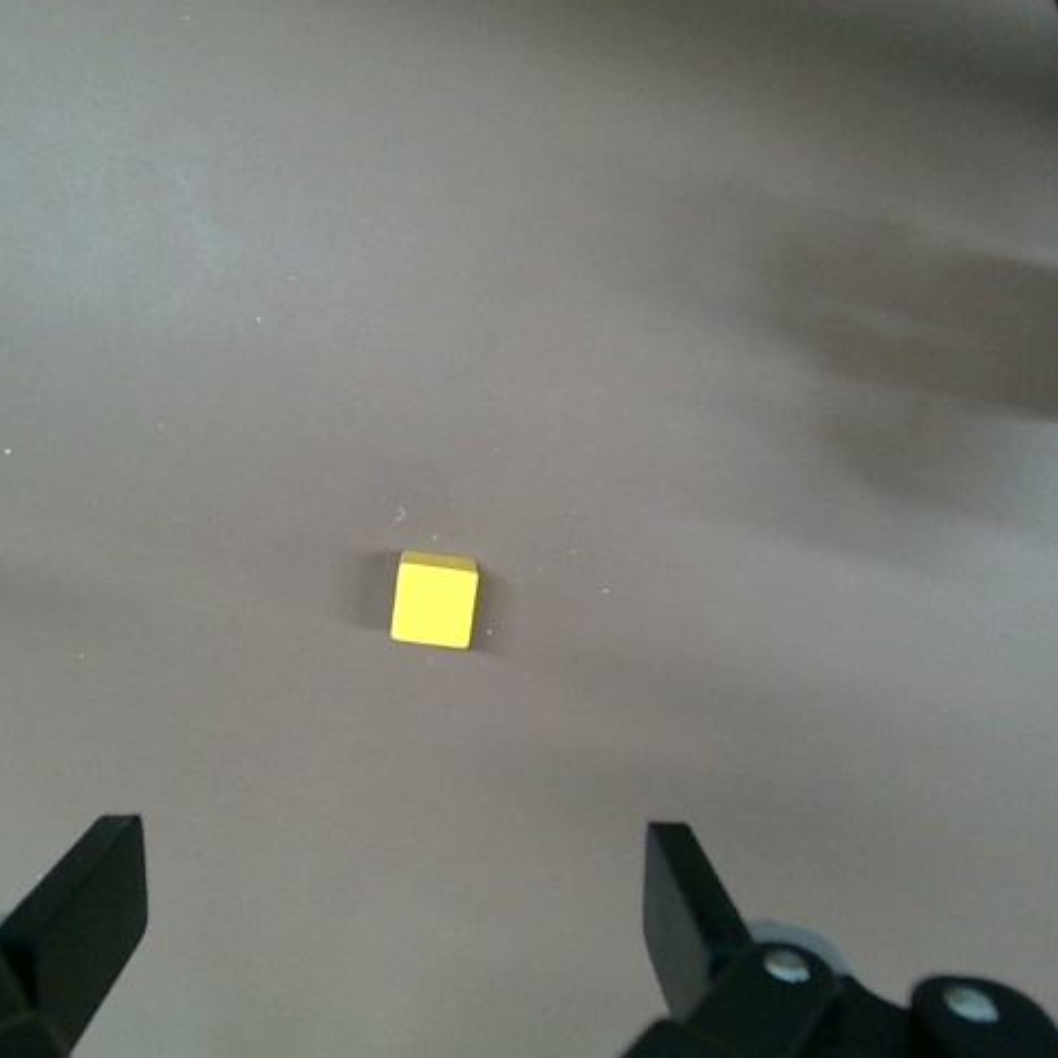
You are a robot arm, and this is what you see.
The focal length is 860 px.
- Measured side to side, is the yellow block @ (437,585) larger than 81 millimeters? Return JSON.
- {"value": false}
